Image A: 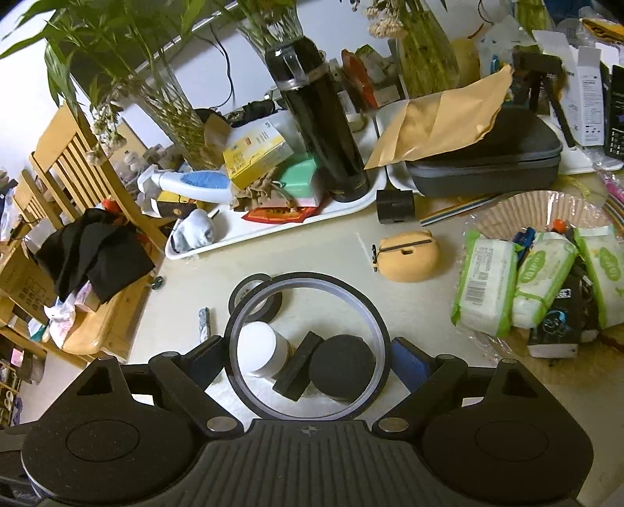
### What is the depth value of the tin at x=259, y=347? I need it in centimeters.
26.4 cm

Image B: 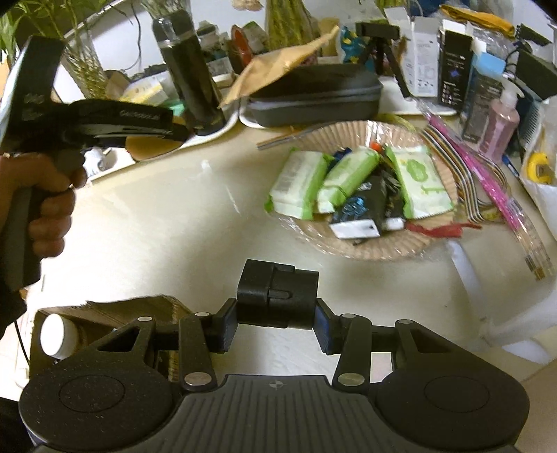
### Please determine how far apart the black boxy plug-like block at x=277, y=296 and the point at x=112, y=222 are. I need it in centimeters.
37.1 cm

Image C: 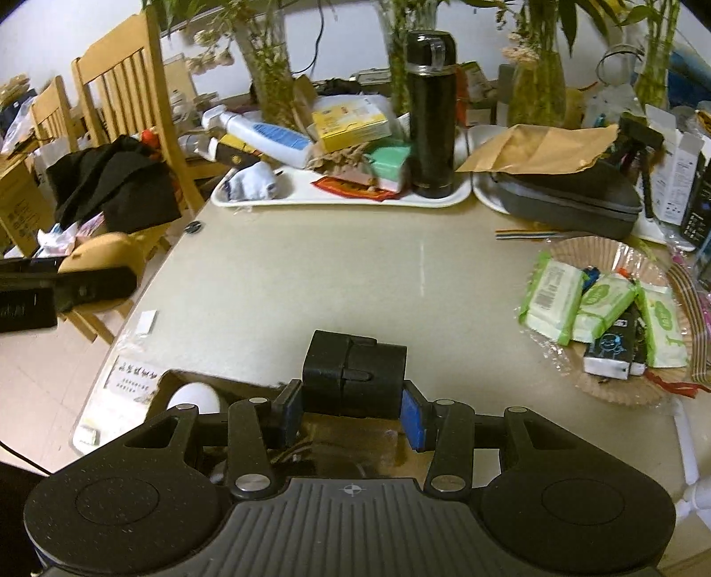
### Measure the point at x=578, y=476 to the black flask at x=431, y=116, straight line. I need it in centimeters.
41.4 cm

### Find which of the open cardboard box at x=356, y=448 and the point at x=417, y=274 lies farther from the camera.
The point at x=417, y=274

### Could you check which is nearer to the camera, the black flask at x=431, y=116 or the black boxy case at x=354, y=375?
The black boxy case

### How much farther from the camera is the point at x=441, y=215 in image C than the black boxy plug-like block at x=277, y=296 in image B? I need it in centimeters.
30.4 cm

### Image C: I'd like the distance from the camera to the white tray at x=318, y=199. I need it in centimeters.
46.6 cm

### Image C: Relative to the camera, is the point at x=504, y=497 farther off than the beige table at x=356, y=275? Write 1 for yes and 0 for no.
0

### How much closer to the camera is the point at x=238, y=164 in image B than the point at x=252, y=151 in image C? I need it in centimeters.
14.4 cm

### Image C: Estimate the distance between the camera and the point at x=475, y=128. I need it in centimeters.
56.0 cm

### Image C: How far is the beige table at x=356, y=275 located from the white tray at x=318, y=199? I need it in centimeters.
15.3 cm

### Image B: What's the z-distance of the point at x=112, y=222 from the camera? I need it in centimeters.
37.2 cm

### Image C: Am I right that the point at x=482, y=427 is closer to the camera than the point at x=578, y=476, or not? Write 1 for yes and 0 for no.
0

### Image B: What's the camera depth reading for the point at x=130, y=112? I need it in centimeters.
14.7 cm

